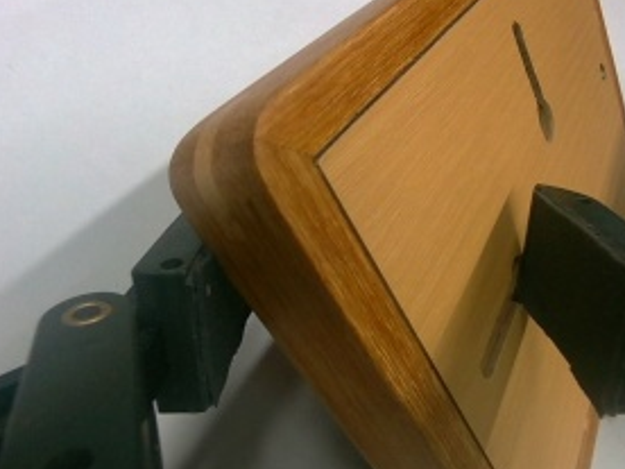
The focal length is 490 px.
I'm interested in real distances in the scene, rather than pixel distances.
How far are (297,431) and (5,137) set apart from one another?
103 mm

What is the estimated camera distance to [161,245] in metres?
0.08

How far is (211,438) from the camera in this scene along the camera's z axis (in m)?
0.11

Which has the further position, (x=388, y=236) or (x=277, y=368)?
(x=277, y=368)

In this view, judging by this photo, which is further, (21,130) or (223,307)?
(21,130)

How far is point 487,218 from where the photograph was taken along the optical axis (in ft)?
0.30

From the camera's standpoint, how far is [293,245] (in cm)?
6.3

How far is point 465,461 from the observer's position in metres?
0.08

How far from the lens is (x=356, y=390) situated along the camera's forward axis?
0.242ft

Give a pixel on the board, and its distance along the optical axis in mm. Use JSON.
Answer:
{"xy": [422, 175], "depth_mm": 77}

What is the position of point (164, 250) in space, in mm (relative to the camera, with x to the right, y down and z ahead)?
(-23, 3, 79)

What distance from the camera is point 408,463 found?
78 millimetres

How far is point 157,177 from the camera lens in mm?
139

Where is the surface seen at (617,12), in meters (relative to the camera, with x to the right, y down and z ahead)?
(0.235, -0.172, 0.359)

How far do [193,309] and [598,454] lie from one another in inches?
5.47

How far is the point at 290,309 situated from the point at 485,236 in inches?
1.63

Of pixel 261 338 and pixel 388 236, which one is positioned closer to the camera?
pixel 388 236

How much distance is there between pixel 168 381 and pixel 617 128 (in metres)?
0.20
